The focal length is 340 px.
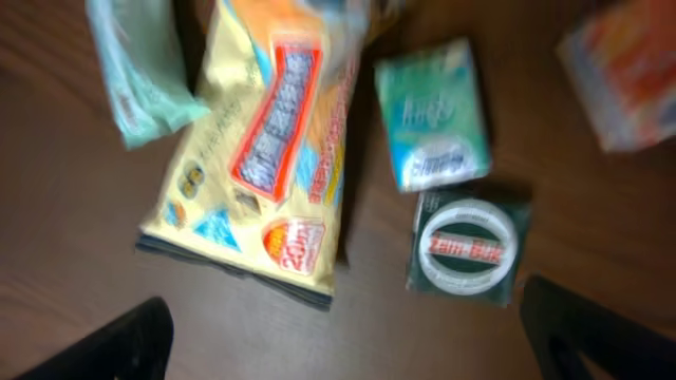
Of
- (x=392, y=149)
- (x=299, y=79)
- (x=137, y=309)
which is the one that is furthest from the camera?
(x=392, y=149)

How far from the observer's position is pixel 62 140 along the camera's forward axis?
0.268m

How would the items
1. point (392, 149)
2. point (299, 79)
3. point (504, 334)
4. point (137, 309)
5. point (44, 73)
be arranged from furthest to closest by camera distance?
point (44, 73) → point (504, 334) → point (392, 149) → point (299, 79) → point (137, 309)

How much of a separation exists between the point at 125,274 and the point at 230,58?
0.198m

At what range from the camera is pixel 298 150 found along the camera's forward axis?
0.579ft

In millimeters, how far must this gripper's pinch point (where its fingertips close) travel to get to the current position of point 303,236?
103

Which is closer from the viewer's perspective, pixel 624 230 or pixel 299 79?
pixel 299 79

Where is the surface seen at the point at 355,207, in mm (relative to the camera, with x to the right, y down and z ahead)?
(14, 13, 239)

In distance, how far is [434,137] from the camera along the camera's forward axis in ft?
0.636

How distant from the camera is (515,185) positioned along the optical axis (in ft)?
0.724

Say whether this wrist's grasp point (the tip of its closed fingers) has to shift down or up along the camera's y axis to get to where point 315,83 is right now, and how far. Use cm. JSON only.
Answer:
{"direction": "up", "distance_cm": 8.6}

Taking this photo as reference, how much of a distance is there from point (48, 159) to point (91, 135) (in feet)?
0.154

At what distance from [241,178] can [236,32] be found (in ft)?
0.289

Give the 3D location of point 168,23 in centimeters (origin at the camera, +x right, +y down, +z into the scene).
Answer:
(-10.5, -10.4, 21.5)

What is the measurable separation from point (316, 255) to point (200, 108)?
0.369ft

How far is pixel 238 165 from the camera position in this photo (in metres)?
0.199

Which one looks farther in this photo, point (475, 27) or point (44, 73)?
point (44, 73)

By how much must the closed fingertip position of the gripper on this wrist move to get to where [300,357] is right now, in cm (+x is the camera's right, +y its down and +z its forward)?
(-2.6, 9.6, 17.0)

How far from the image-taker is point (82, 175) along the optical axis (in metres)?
0.270

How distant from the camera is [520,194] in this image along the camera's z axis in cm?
22.1

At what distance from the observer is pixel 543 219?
221 millimetres

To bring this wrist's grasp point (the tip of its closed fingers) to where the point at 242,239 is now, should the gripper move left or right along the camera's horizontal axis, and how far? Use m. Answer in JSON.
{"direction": "left", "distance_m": 0.054}

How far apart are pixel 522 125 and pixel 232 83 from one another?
0.182 metres

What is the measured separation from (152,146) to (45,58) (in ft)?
0.349

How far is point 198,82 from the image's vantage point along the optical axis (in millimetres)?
242

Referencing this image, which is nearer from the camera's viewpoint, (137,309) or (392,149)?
(137,309)

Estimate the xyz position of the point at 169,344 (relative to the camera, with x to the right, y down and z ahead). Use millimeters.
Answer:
(-46, 43, 95)
